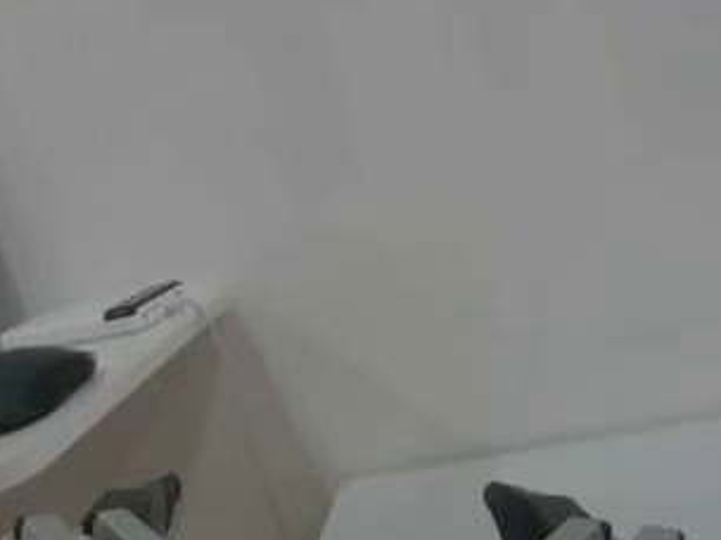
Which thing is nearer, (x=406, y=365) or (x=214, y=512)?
(x=406, y=365)

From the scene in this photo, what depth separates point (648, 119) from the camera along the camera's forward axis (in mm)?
634

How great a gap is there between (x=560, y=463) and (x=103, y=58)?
0.537 m

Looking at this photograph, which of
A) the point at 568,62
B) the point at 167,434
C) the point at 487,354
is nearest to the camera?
the point at 568,62

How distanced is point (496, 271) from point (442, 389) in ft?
0.388

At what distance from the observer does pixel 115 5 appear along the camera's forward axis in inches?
27.23

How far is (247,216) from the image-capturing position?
0.707 meters

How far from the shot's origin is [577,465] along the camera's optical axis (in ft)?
2.120

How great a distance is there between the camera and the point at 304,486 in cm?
75.1

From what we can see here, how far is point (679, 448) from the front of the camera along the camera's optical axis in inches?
24.74

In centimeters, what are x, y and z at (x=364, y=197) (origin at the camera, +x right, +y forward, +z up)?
(0.2, 68.5, 6.2)

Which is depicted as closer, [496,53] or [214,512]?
[496,53]

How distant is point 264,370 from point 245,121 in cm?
23.0

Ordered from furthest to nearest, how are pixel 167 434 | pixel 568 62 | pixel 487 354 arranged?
pixel 167 434 > pixel 487 354 > pixel 568 62

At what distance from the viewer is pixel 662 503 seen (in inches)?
22.27

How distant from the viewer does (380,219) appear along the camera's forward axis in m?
0.686

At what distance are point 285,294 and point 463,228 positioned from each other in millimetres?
172

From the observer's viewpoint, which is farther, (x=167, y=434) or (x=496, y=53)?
(x=167, y=434)

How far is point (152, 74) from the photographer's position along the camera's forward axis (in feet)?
2.288

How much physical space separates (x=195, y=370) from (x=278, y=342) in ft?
0.297

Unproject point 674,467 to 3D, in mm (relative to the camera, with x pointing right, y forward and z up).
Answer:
(238, 605, -151)

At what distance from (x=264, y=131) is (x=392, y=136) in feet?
0.372

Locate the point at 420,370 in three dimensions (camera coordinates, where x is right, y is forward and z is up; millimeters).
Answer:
(53, 706, -91)
